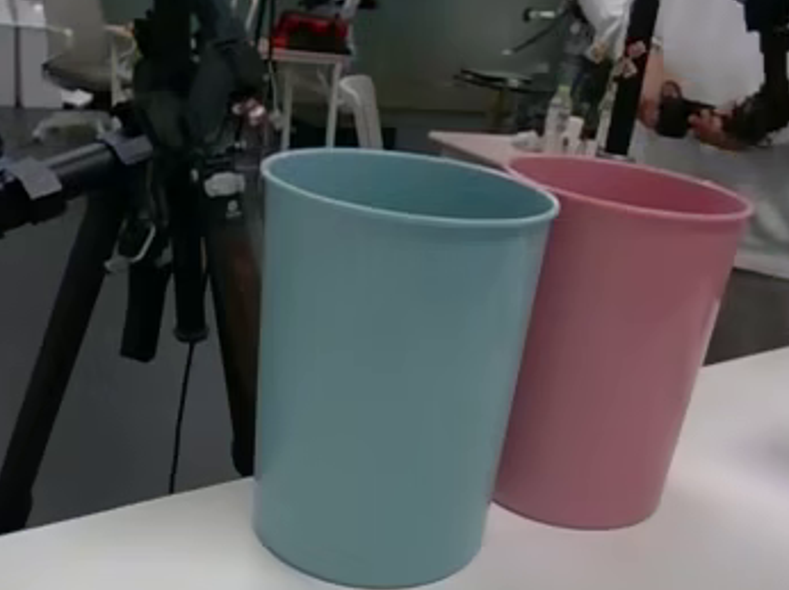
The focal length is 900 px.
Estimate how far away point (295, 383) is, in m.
0.448
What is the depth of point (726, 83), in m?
1.178
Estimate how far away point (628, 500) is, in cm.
58.3
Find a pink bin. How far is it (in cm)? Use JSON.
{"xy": [628, 297], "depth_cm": 50.6}
